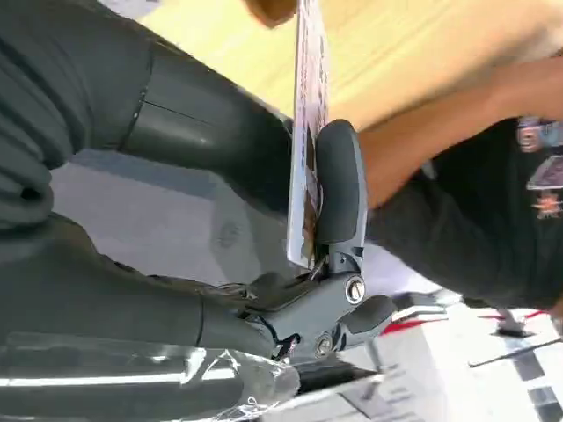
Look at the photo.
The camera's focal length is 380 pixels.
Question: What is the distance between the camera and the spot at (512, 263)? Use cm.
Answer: Roughly 54.2 centimeters.

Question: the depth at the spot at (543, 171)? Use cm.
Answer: Roughly 54.8 centimeters.

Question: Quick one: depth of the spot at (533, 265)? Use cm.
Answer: Roughly 53.7 centimeters.

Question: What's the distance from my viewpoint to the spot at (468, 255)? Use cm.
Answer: Roughly 53.2 centimeters.

